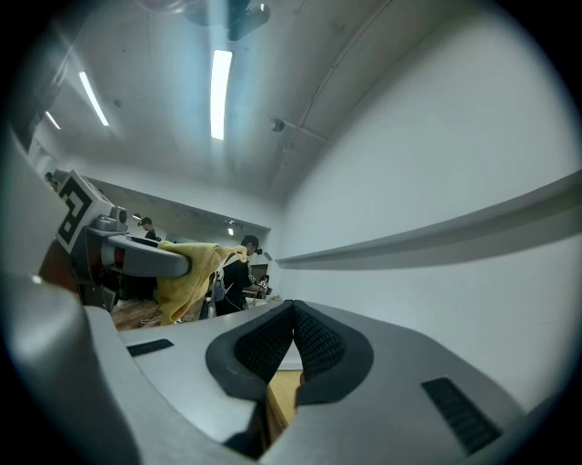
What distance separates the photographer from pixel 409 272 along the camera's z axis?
1.930ft

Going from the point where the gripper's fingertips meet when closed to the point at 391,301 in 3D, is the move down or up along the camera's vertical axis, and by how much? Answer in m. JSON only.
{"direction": "down", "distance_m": 0.346}

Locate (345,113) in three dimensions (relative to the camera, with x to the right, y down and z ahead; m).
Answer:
(0.628, -1.436, 1.296)

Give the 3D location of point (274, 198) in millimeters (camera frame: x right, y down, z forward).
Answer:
(-439, -775, 3130)

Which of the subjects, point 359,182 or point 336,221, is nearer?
point 359,182

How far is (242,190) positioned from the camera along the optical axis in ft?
9.374

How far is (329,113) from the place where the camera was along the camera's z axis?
134.7cm

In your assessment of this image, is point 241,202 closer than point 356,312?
No

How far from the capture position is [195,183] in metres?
2.442

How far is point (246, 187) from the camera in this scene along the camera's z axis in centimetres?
291.0

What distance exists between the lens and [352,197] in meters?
0.980

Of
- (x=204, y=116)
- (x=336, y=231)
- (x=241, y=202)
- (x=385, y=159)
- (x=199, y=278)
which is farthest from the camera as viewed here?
(x=241, y=202)

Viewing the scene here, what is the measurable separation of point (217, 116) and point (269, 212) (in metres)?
2.035

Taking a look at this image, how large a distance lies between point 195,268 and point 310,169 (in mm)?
2241

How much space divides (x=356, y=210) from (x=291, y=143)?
1.616 metres

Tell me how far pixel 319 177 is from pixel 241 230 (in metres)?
3.749

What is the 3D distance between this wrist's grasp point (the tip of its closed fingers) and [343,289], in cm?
109.5

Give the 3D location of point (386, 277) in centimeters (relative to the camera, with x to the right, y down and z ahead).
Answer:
(56.4, 27.6, 71.1)

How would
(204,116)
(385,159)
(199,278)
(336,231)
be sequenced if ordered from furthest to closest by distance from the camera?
(204,116)
(336,231)
(385,159)
(199,278)

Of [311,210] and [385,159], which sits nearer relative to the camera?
[385,159]

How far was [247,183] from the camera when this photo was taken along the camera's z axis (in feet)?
9.650

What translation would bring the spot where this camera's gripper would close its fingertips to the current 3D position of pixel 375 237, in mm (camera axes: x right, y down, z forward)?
(468, -20, 600)

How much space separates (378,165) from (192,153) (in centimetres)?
313.7

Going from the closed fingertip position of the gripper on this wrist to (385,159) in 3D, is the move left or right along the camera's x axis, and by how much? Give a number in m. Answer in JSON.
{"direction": "right", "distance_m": 0.594}

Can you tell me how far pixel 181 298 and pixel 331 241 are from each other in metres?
1.072

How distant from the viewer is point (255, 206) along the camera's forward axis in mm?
2893

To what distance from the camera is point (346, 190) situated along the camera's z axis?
1.065 m
